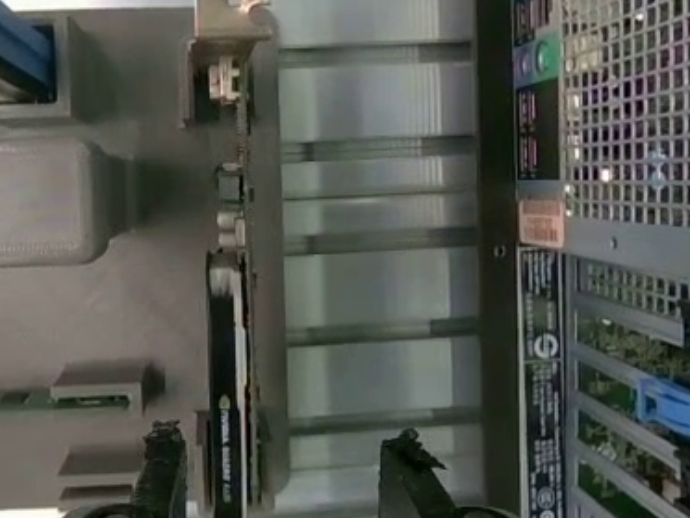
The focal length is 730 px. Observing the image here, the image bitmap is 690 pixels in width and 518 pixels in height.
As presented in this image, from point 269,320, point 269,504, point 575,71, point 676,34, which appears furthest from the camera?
point 269,320

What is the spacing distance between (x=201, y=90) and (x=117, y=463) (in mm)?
153

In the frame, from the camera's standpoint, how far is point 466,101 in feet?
1.048

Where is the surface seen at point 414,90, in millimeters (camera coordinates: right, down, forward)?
(29, -72, 315)

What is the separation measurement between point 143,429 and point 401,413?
112 mm

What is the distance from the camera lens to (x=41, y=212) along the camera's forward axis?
15.6 centimetres

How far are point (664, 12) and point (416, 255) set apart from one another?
0.144 m

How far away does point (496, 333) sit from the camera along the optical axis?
31.6cm

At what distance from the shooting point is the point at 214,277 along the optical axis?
232 mm

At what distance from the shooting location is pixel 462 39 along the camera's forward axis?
316mm

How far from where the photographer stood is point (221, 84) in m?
0.221

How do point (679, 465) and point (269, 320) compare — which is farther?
point (269, 320)

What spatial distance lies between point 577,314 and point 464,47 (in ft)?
0.395

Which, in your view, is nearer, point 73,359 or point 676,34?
point 676,34

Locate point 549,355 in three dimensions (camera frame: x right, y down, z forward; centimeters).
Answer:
(8.4, 4.0, 31.9)

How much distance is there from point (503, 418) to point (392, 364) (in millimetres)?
51

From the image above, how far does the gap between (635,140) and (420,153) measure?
0.357 ft

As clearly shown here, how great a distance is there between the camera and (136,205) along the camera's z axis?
0.294 meters

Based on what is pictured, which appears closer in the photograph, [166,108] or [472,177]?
[166,108]

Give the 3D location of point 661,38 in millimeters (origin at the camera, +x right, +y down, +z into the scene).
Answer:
(86, -61, 210)

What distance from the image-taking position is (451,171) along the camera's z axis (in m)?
0.322

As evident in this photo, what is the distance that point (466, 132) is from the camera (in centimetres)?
32.1

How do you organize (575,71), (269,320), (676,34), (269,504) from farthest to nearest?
(269,320) → (269,504) → (575,71) → (676,34)
